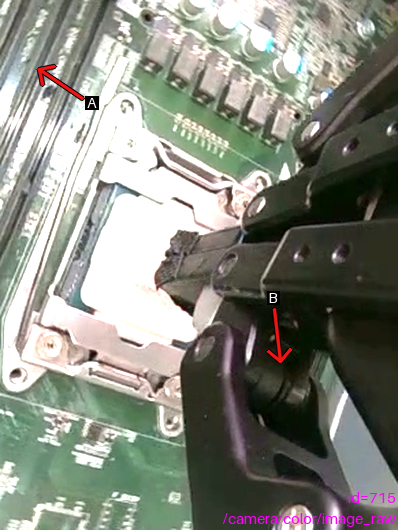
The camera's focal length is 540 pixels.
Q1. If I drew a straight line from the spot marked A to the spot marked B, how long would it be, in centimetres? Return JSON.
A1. {"value_cm": 12.2}

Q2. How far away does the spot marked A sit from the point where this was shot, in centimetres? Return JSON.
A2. {"value_cm": 17.3}

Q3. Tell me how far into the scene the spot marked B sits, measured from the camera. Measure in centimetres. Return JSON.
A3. {"value_cm": 10.8}

